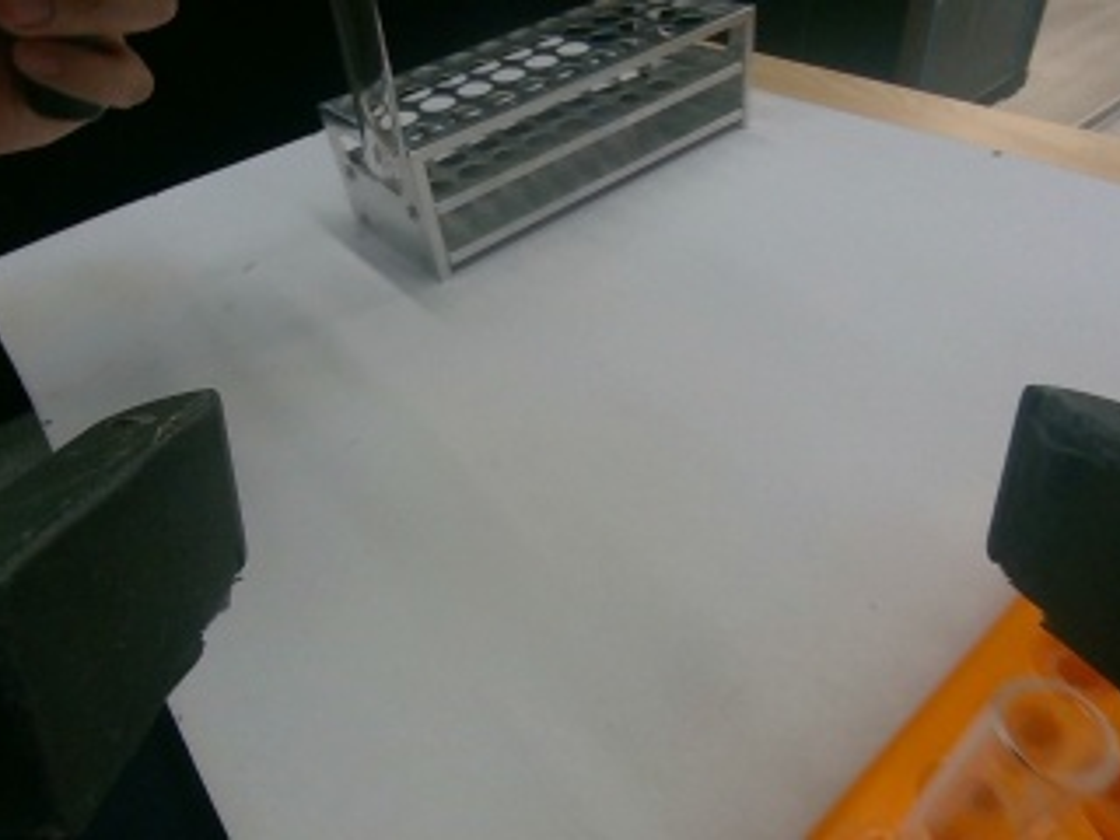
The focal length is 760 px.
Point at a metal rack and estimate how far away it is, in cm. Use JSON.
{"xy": [481, 141], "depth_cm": 40.8}
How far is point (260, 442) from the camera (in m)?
0.333
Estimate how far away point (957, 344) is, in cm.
32.5
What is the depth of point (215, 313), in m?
0.413
